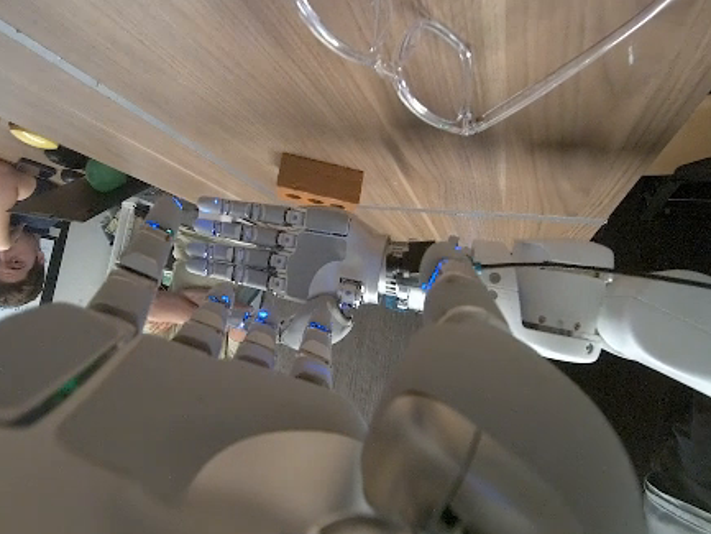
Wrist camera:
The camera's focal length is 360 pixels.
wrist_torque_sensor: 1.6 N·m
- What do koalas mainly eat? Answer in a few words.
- Eucalyptus leaves
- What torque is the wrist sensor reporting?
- The wrist sensor is reporting a torque of 1.6 N·m.
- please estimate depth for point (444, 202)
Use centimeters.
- 50.1cm or so.
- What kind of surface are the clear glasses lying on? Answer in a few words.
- A wood-grain tabletop
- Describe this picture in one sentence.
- Robot hands with small blue lights are beside a wooden table that holds a pair of clear glasses and a reddish-brown block with holes, with part of a person visible at the left edge.
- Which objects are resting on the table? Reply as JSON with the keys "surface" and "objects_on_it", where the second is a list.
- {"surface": "table", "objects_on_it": ["clear glasses", "brown block with holes"]}
